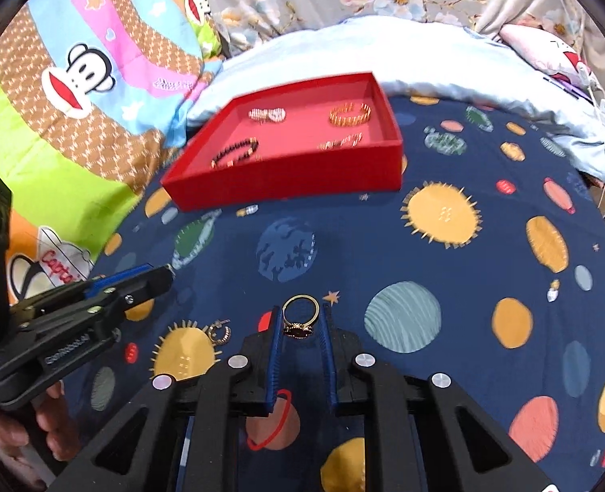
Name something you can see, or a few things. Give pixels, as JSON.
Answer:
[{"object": "colourful monkey-print quilt", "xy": [79, 102]}, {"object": "gold ring", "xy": [298, 330]}, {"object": "gold hoop earring", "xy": [219, 333]}]

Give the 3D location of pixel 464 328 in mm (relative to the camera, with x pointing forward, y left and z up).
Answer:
(126, -101, -50)

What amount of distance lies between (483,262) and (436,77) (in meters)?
0.338

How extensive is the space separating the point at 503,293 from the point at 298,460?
0.169 metres

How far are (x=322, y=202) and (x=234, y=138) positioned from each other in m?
0.229

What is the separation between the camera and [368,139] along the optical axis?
264 millimetres

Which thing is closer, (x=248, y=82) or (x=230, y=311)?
(x=230, y=311)

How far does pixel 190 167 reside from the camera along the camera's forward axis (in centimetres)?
27.8

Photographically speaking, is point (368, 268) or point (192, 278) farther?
point (192, 278)

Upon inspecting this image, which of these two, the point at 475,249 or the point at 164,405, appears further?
the point at 475,249

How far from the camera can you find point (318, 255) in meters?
0.185

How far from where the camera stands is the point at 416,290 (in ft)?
0.493

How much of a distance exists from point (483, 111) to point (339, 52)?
0.400 metres

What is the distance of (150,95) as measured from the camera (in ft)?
1.413

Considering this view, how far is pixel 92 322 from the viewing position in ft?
0.250

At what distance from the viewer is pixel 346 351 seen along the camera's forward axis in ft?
0.280

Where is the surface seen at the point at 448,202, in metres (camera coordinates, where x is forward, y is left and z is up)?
(0.185, -0.124, 0.038)

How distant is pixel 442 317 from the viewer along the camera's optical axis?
0.441ft
